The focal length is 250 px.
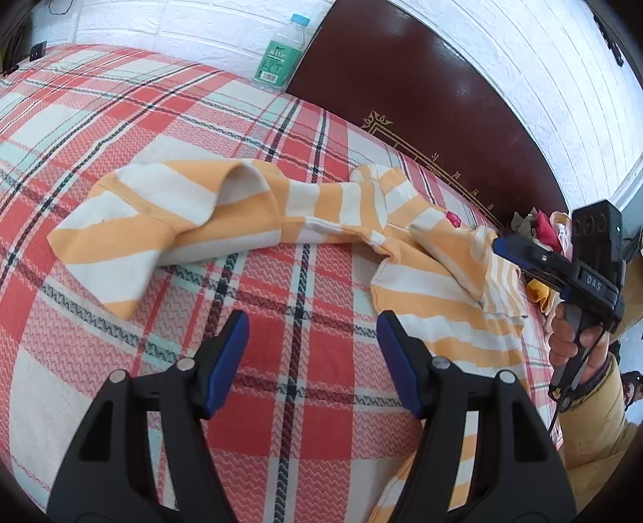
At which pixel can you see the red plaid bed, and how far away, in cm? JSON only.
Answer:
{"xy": [121, 121], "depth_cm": 16.5}

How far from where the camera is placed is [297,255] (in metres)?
0.181

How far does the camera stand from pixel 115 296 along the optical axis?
0.092 m

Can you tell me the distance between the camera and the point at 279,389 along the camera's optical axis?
12.0 centimetres

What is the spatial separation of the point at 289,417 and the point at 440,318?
0.162 metres

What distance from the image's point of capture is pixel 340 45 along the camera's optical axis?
0.308m

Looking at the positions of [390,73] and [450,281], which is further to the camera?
[390,73]

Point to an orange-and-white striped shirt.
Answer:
(281, 217)

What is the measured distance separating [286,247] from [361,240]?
0.071 metres

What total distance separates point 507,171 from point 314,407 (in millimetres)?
618

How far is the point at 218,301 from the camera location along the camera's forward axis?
0.135 meters

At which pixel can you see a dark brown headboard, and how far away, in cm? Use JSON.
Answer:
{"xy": [422, 101], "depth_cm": 36.3}

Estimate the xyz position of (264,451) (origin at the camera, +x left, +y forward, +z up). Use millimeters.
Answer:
(25, 96, -102)

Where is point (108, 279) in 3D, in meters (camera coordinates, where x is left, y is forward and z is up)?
(0.102, 0.092, -0.013)

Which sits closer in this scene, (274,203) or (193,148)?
(274,203)

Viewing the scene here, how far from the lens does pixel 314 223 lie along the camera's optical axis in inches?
7.20

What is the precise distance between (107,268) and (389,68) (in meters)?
0.472

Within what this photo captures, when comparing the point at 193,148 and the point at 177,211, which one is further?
the point at 193,148

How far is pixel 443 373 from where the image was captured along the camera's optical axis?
67mm

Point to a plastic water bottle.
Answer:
(281,52)

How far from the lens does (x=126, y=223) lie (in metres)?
0.105
